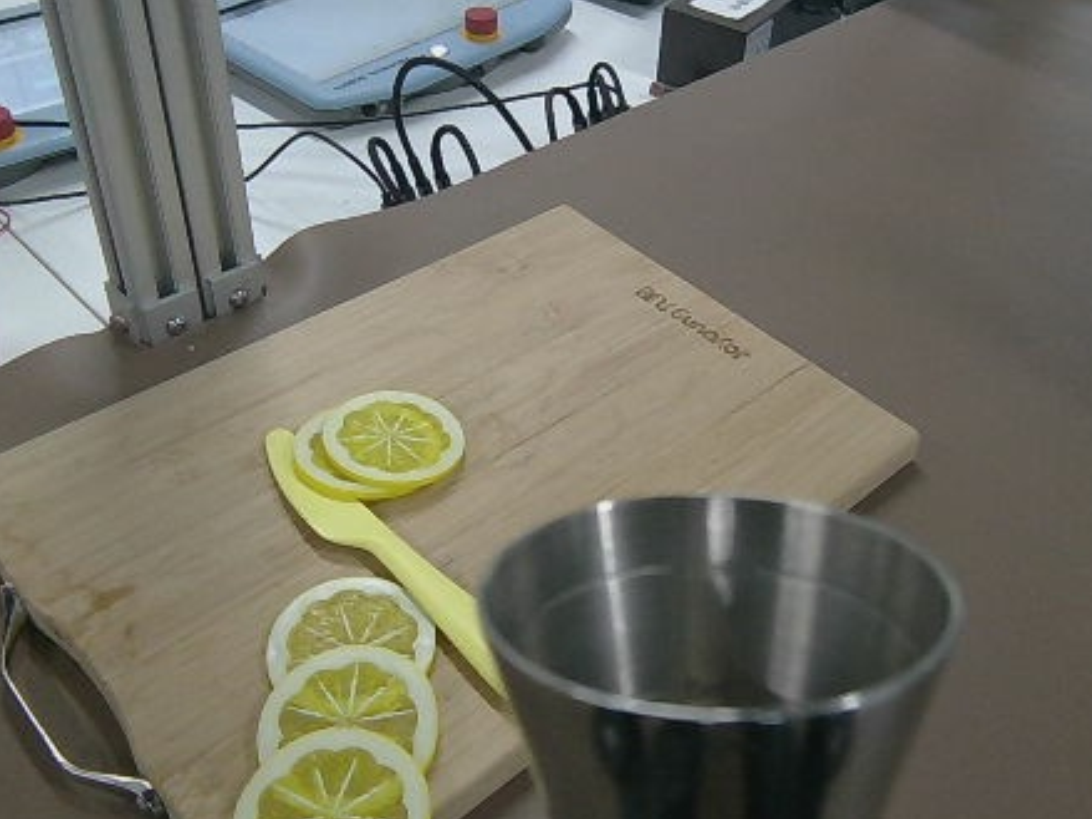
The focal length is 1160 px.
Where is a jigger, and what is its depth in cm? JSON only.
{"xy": [720, 660], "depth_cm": 18.1}
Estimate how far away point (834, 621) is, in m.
0.18
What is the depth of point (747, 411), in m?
0.52
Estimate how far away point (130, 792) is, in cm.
37.0
